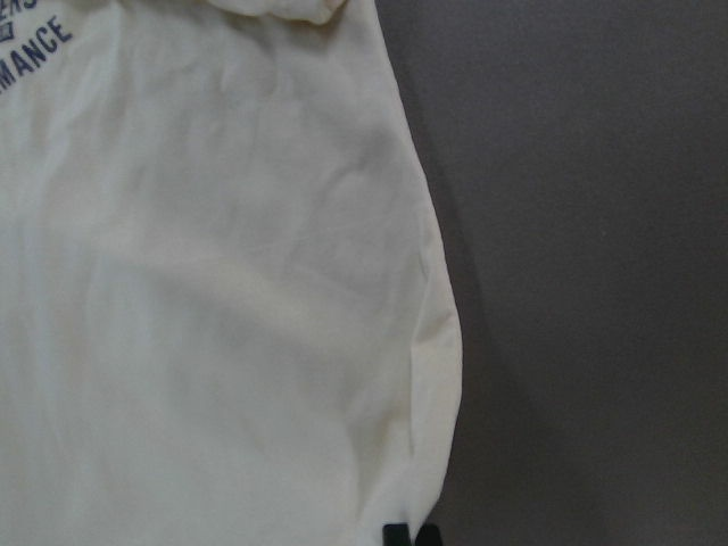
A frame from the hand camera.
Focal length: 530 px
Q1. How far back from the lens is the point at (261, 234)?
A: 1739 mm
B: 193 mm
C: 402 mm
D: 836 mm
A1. B: 193 mm

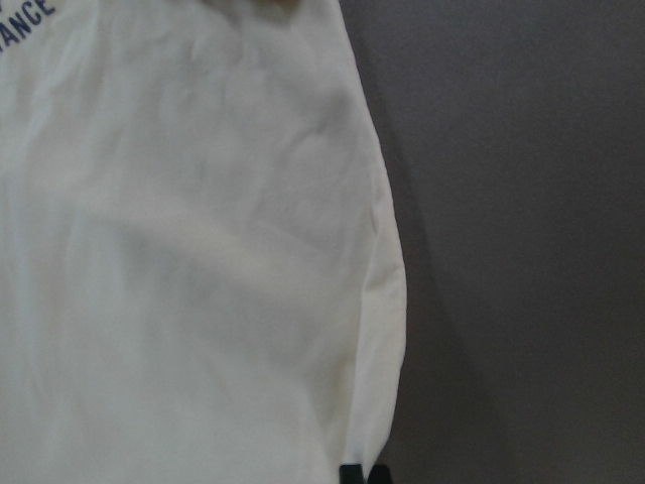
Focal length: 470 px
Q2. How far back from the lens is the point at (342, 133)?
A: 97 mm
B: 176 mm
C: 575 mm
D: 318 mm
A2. B: 176 mm

